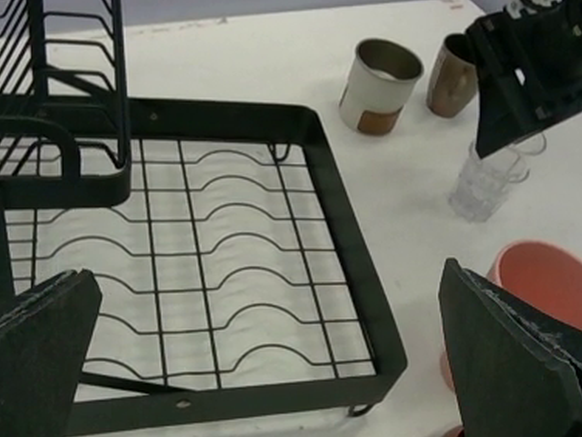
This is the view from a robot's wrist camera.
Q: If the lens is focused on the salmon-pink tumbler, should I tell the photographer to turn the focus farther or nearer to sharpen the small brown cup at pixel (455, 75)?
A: farther
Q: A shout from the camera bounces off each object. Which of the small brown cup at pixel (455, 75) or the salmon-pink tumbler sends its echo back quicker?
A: the salmon-pink tumbler
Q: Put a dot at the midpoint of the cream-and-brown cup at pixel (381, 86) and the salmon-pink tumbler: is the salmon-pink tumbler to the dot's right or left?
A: right
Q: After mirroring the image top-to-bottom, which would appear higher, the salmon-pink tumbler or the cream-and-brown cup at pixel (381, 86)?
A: the salmon-pink tumbler
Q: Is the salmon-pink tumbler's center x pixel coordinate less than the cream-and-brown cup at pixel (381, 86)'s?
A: no
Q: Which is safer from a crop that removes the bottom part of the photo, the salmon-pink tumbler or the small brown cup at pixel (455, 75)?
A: the small brown cup
